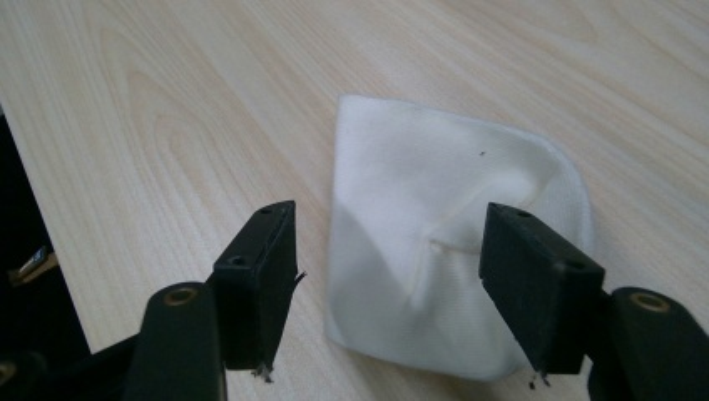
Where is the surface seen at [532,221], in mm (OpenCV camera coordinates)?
(40, 5, 81)

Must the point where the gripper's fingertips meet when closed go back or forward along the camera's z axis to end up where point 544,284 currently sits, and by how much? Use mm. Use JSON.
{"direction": "back", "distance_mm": 45}

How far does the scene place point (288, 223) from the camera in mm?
95

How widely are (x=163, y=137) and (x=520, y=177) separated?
0.156 m

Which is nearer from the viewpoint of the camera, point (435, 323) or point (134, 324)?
point (435, 323)

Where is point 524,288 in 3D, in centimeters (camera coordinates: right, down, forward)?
(3.5, 1.8, 7.4)

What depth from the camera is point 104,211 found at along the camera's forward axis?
0.164 metres

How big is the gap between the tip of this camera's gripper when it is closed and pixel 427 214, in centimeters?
1.8

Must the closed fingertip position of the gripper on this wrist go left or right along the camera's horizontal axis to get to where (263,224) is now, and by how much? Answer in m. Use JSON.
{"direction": "left", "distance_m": 0.031}

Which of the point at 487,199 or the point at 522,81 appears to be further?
the point at 522,81

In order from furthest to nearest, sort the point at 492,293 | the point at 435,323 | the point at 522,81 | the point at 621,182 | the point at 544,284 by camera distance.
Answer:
the point at 522,81 → the point at 621,182 → the point at 435,323 → the point at 492,293 → the point at 544,284

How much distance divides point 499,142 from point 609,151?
0.053 m

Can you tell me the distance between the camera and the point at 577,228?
9.7 cm

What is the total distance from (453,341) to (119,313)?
0.429 feet

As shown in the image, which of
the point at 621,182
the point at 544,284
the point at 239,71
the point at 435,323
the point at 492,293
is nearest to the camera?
the point at 544,284

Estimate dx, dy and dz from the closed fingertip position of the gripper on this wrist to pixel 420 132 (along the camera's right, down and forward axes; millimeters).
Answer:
(14, -29, 10)

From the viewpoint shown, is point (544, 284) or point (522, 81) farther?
point (522, 81)

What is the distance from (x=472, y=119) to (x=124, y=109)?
16.9 centimetres

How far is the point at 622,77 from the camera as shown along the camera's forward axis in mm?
143

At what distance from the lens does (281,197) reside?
0.151 m

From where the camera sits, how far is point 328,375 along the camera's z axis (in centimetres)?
12.5

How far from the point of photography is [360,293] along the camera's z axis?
0.119 meters

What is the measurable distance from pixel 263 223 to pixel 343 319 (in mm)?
49

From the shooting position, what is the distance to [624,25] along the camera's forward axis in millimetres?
150

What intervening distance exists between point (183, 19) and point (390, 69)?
0.401ft

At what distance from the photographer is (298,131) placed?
160 mm

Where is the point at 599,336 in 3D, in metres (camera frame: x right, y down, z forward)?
(0.042, 0.023, 0.062)
